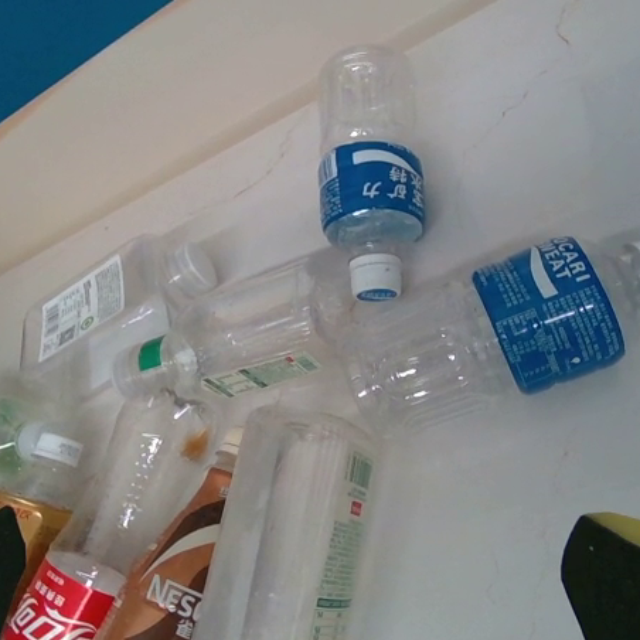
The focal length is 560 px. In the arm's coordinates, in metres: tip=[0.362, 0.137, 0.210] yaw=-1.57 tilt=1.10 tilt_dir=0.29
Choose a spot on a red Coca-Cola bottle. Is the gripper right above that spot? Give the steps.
Red Coca-Cola bottle: at (160, 453)
Spot straight below the gripper: (510, 627)
Error right in the picture ≈ -0.194 m
Error up in the picture ≈ 0.105 m
Picture right, in the arm's axes = (cos(yaw), sin(yaw)) = (cos(-1.57), sin(-1.57)) = (0.001, -1.000)
Picture up, in the arm's axes = (-sin(yaw), cos(yaw)) = (1.000, 0.001)
Move = error right * picture right + error up * picture up = -0.194 * (0.001, -1.000) + 0.105 * (1.000, 0.001) = (0.105, 0.194) m
New position = tip + move = (0.362, 0.137) + (0.105, 0.194) = (0.467, 0.331) m
Distance to move = sqrt(0.105^2 + 0.194^2) = 0.221 m
Lined up (within 0.02 m)? 0.221 >= 0.02, so no
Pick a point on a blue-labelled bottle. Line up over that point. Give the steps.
Blue-labelled bottle: at (370, 173)
Spot straight below the gripper: (510, 627)
Error right in the picture ≈ -0.023 m
Error up in the picture ≈ 0.233 m
Picture right, in the arm's axes = (cos(yaw), sin(yaw)) = (cos(-1.57), sin(-1.57)) = (0.001, -1.000)
Picture up, in the arm's axes = (-sin(yaw), cos(yaw)) = (1.000, 0.001)
Move = error right * picture right + error up * picture up = -0.023 * (0.001, -1.000) + 0.233 * (1.000, 0.001) = (0.233, 0.023) m
New position = tip + move = (0.362, 0.137) + (0.233, 0.023) = (0.595, 0.160) m
Distance to move = sqrt(0.233^2 + 0.023^2) = 0.234 m
Lined up before moving (within 0.02 m)? 0.234 >= 0.02, so no
